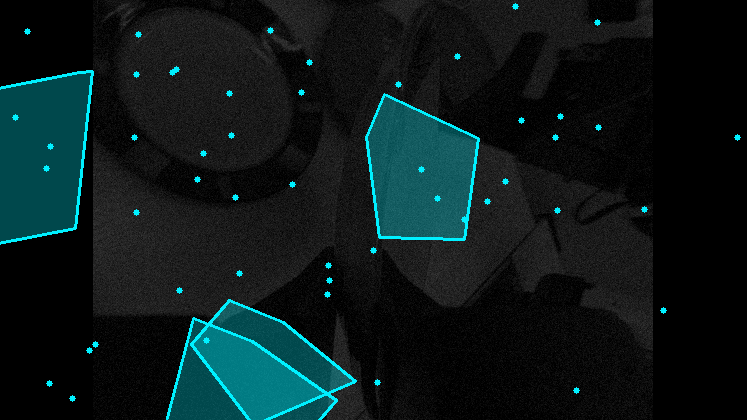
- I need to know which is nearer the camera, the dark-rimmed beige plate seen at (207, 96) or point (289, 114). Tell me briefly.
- the dark-rimmed beige plate seen at (207, 96)
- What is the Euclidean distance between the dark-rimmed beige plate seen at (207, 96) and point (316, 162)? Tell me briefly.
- ~0.130 m
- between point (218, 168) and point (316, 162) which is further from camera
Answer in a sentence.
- That's point (316, 162).
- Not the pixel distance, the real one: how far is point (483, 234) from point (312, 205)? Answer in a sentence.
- My estimate is 0.341 m.
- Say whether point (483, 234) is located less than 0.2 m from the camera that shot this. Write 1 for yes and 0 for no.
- 0
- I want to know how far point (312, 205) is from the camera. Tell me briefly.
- About 0.385 m from the camera.
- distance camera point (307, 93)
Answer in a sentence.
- The depth is 0.377 m.
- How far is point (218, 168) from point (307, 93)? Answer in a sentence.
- The distance is about 0.132 m.
